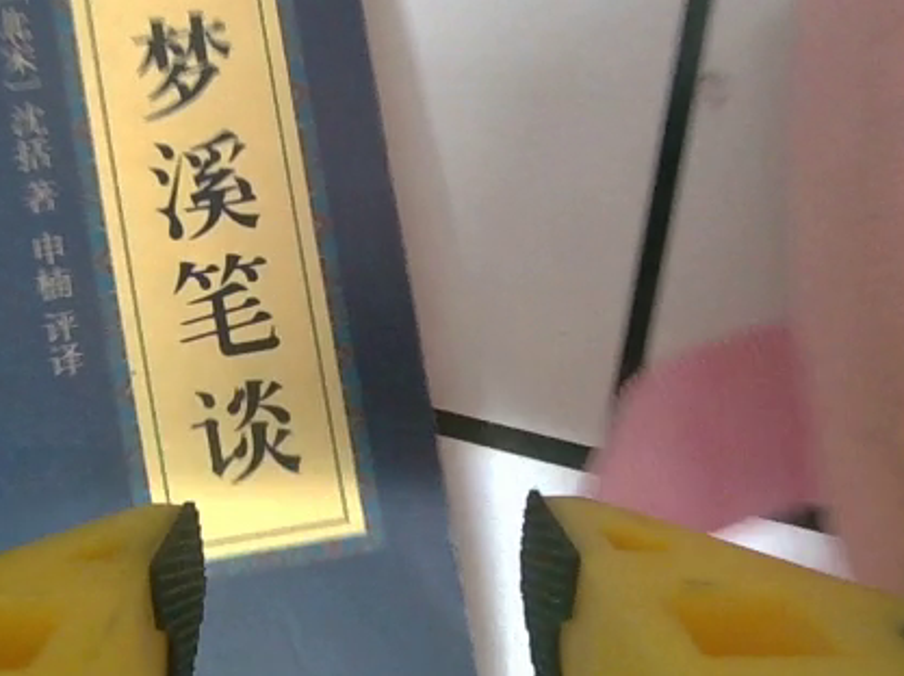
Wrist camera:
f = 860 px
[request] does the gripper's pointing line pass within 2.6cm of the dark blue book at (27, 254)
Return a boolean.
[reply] False
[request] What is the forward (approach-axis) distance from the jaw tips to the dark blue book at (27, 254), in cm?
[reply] 4.7
